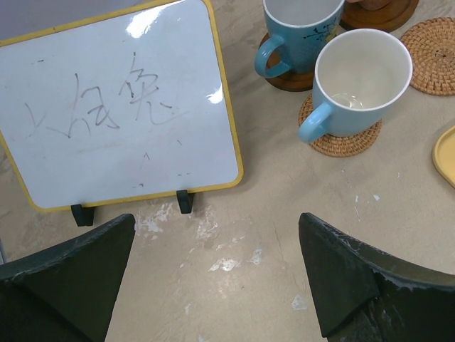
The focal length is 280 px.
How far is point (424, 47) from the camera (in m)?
0.35
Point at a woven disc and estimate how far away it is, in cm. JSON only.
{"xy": [429, 40], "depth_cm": 34.6}
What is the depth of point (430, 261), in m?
0.30
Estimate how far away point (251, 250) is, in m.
0.34
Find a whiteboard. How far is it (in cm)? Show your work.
Location: (116, 110)
Endpoints: (96, 17), (129, 199)
Size in pixels = √((129 - 96)² + (199 - 17)²) = 185 px
True size ≈ 21.1 cm
Depth = focal length · true size / size in pixels = 280 · 21.1 / 185 = 31.9 cm
